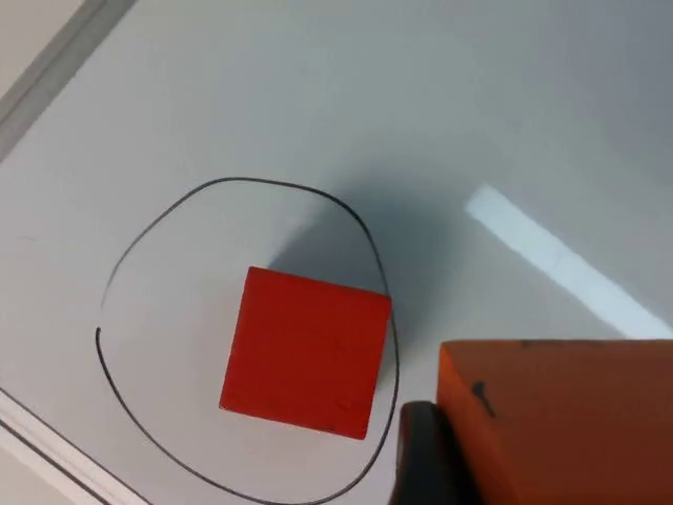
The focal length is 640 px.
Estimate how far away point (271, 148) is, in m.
0.275
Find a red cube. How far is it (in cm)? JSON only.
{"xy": [306, 350], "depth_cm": 21.5}
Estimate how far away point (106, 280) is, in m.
0.268
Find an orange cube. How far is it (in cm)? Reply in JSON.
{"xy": [557, 422], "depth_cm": 9.3}
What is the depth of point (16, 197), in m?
0.271
